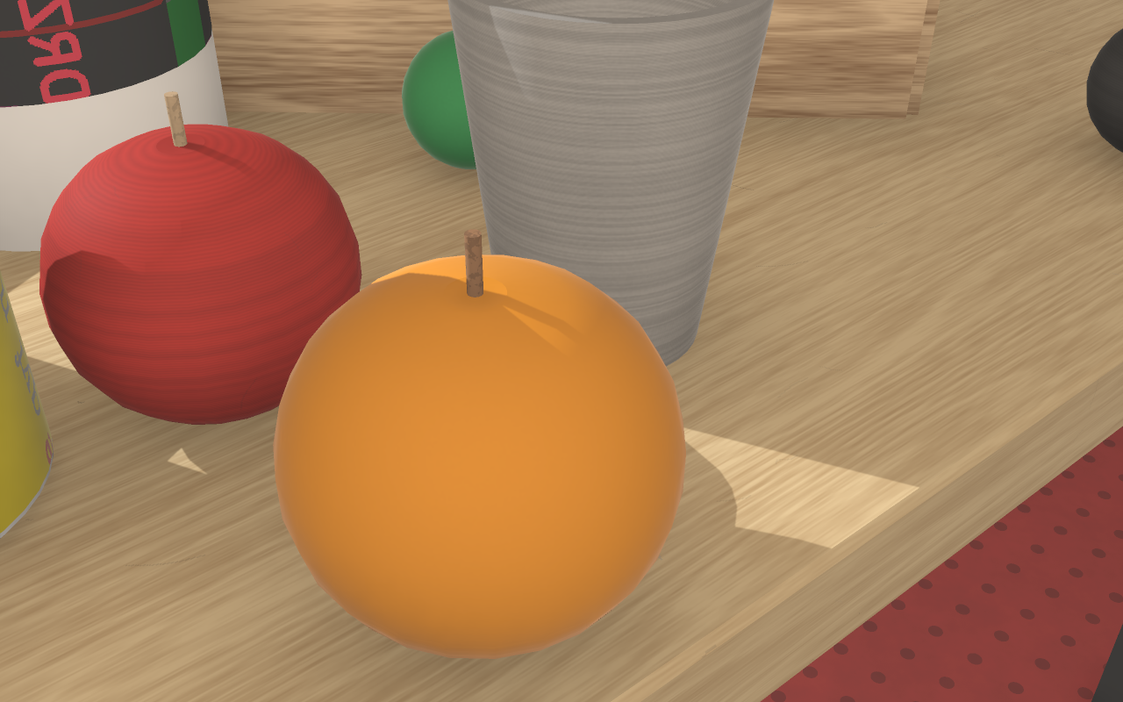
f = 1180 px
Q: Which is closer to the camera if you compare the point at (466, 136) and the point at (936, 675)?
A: the point at (466, 136)
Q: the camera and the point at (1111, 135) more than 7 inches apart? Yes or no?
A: yes
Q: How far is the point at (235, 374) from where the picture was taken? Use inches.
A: 8.8 inches
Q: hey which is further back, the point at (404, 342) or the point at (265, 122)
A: the point at (265, 122)
